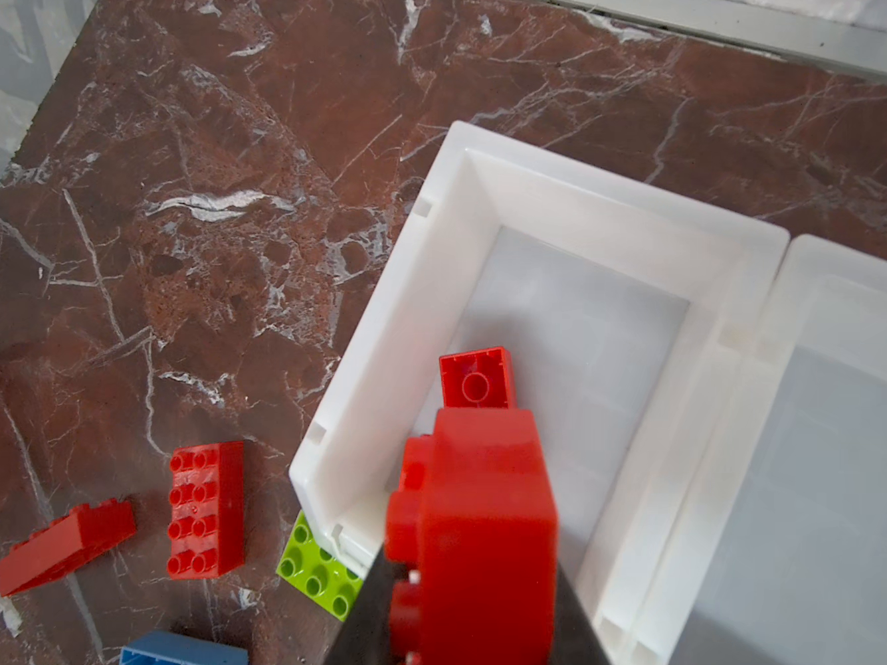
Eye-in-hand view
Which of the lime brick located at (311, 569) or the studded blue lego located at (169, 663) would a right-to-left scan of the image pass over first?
the lime brick
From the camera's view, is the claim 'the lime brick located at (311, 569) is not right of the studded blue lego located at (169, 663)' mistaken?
yes
